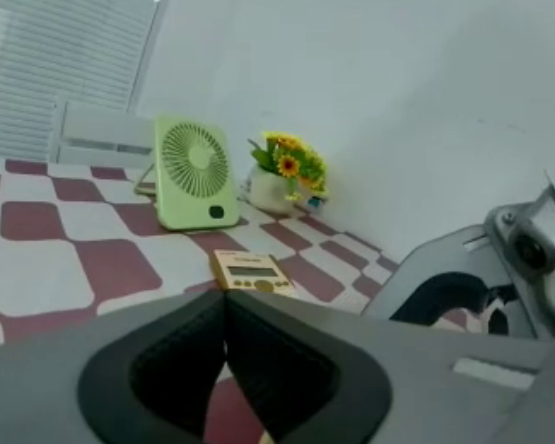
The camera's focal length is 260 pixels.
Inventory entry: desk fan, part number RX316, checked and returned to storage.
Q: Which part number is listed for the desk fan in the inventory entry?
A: RX316
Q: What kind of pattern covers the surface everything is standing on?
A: A checkered pattern with rounded shapes
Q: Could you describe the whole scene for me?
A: A light green fan, a white pot of yellow flowers and a small gold-coloured device with a display sit on a red and white checked surface. Behind them are a pale wall and a window with blinds. Dark gripper fingers fill the foreground, and part of another grey mechanical device shows at the right.
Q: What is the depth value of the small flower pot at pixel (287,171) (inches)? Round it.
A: 17 inches
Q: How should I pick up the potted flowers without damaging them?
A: Hold them gently by the pot rather than by the petals or stems.
